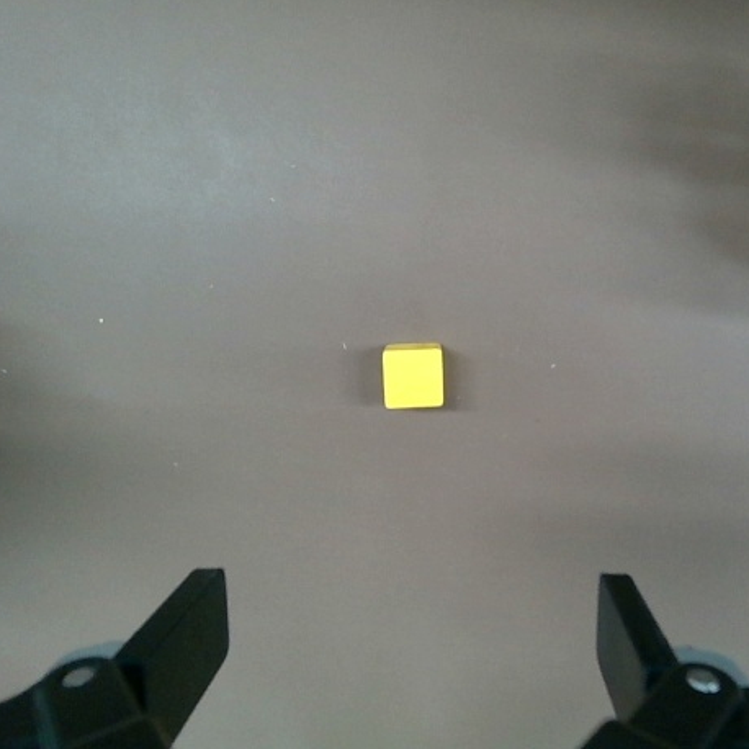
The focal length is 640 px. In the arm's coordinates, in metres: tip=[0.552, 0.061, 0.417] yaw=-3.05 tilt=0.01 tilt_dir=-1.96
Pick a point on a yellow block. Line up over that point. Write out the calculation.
Yellow block: pixel (411, 378)
Spot straight below the gripper: (440, 385)
Gap right in the picture ~ -0.025 m
Gap up in the picture ~ 0.006 m
Picture right, in the arm's axes = (cos(yaw), sin(yaw)) = (cos(-3.05), sin(-3.05)) = (-0.996, -0.091)
Picture up, in the arm's axes = (-sin(yaw), cos(yaw)) = (0.091, -0.996)
Move = gap right * picture right + gap up * picture up = -0.025 * (-0.996, -0.091) + 0.006 * (0.091, -0.996) = (0.025, -0.004) m
New position = tip + move = (0.552, 0.061) + (0.025, -0.004) = (0.577, 0.057) m
Length of the move = sqrt(0.025**2 + (-0.004)**2) = 0.025 m
Lined up already (within 0.02 m)? 0.025 >= 0.02, so no
